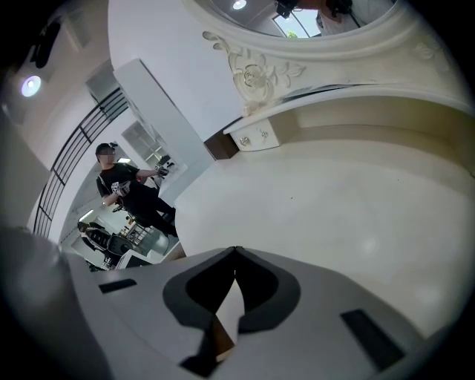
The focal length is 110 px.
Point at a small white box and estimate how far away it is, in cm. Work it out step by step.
Pixel: (256, 136)
Opposite edges: (249, 125), (259, 150)
Apparent size = √((259 - 249)² + (150 - 125)²) = 27 px
Real size ≈ 6.7 cm
Distance = focal length · real size / apparent size = 110 · 6.7 / 27 = 27.3 cm
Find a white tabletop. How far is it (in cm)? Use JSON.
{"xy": [334, 214], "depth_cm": 8.9}
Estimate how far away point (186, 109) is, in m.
0.646
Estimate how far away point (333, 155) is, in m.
0.137
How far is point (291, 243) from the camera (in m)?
0.097
